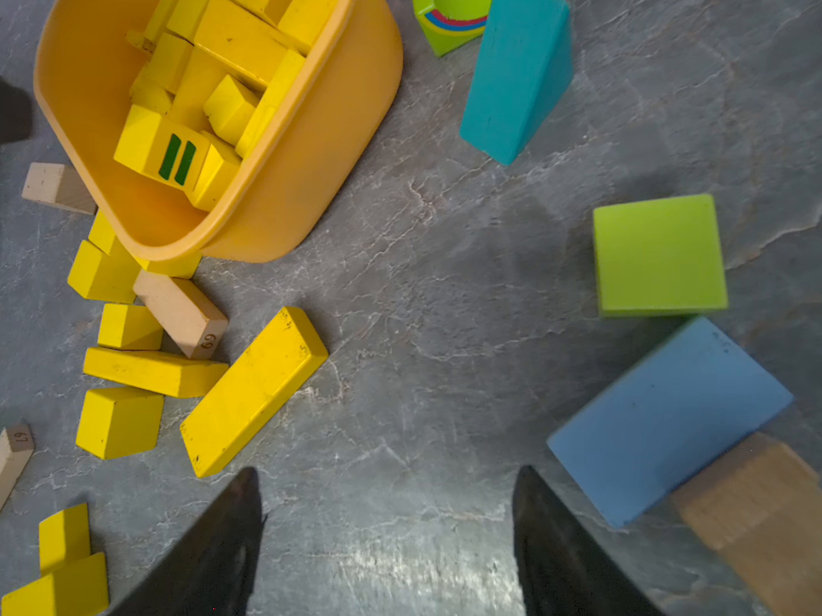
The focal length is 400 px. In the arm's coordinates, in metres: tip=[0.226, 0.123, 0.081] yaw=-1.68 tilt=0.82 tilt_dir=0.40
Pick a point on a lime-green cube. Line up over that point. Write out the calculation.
Lime-green cube: at (658, 255)
Where the gripper would land: (467, 445)
Offset right in the image: about 0.067 m
Offset up in the image: about 0.058 m
Image right, in the arm's axes = (cos(yaw), sin(yaw)) = (cos(-1.68), sin(-1.68)) = (-0.109, -0.994)
Image up, in the arm's axes = (-sin(yaw), cos(yaw)) = (0.994, -0.109)
Move = offset right * image right + offset up * image up = 0.067 * (-0.109, -0.994) + 0.058 * (0.994, -0.109) = (0.050, -0.073) m
Target = tip + move = (0.226, 0.123) + (0.050, -0.073) = (0.276, 0.050) m
Distance to move = sqrt(0.050^2 + (-0.073)^2) = 0.088 m
Lined up before the move (within 0.02 m)? 0.088 >= 0.02, so no
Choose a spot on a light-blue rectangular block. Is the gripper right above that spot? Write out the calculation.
Light-blue rectangular block: at (698, 396)
Where the gripper would land: (467, 445)
Offset right in the image: about 0.073 m
Offset up in the image: about 0.021 m
Image right, in the arm's axes = (cos(yaw), sin(yaw)) = (cos(-1.68), sin(-1.68)) = (-0.109, -0.994)
Image up, in the arm's axes = (-sin(yaw), cos(yaw)) = (0.994, -0.109)
Move = offset right * image right + offset up * image up = 0.073 * (-0.109, -0.994) + 0.021 * (0.994, -0.109) = (0.013, -0.075) m
Target = tip + move = (0.226, 0.123) + (0.013, -0.075) = (0.239, 0.048) m
Distance to move = sqrt(0.013^2 + (-0.075)^2) = 0.076 m
Lined up (within 0.02 m)? 0.076 >= 0.02, so no
